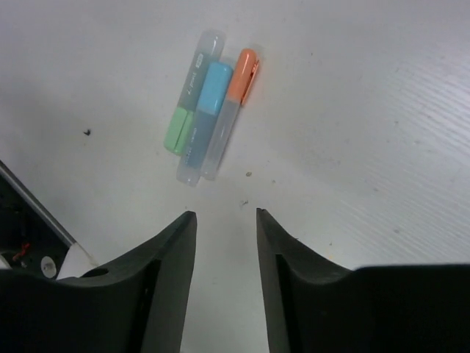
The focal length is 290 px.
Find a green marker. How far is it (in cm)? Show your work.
Pixel: (209, 48)
Edge pixels: (171, 152), (215, 31)
Apparent size = sqrt((215 - 171)**2 + (152 - 31)**2) = 129 px
Physical size ~ 12.0 cm
Depth = focal length * physical size / apparent size = 290 * 12.0 / 129 = 27.0 cm
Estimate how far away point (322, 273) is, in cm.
7.0
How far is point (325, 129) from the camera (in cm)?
23.4
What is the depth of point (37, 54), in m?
0.37
